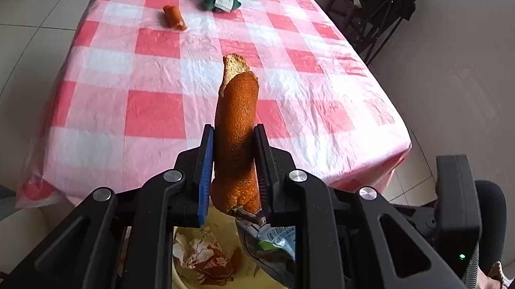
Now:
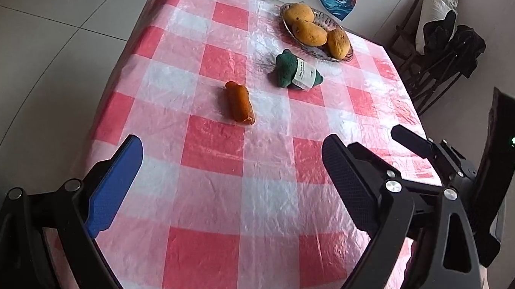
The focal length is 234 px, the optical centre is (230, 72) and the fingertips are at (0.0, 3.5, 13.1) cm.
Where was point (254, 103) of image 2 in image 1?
[186, 20]
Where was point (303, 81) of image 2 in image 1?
[223, 4]
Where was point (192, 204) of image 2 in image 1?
[144, 75]
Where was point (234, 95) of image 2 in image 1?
[169, 13]
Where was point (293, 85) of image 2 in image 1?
[215, 8]
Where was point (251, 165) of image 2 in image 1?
[186, 52]
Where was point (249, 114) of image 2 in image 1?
[181, 20]
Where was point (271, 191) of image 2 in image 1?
[204, 67]
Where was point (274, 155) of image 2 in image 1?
[204, 47]
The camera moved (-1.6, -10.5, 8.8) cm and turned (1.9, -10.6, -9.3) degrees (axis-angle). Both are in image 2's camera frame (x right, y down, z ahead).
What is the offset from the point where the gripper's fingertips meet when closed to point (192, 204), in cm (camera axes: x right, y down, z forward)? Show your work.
Same point in image 1: (144, 75)
Lens distortion: too large to triangulate
Depth ≈ 16.2 cm
Right of the camera ≈ -3.0 cm
Down from the camera ≈ 10.5 cm
Offset = (right, down, depth) - fingertips = (-3.0, 10.5, 16.2) - (0.0, 3.5, 13.1) = (-3.0, 7.0, 3.1) cm
Between the fingers? no
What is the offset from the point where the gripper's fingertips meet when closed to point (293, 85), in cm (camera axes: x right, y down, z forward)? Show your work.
Same point in image 1: (215, 8)
Lens distortion: small
With the camera's turn undone = (215, 8) rotated by (-1.9, 10.6, 9.3) degrees = (268, 18)
Parallax in y = 18 - 85 = -67 px
Pixels from centre = 18 - 72 = -54 px
Depth = (focal length × move down - pixels from centre × move ahead) / parallax = (234 × (-10.5) - (-54) × 8.8) / (-67) = (-2457 - (-475.2)) / (-67) = -1981.8 / (-67) = 29.6 cm
Right of the camera = (x - centre x) × depth / focal length = (293 - 230) × 29.6 / 234 = 8.0 cm
Down from the camera = (y - centre y) × depth / focal length = (85 - 72) × 29.6 / 234 = 1.6 cm
Offset = (right, down, depth) - fingertips = (8.0, 1.6, 29.6) - (0.0, 3.5, 13.1) = (8.0, -1.9, 16.5) cm
Between the fingers? no
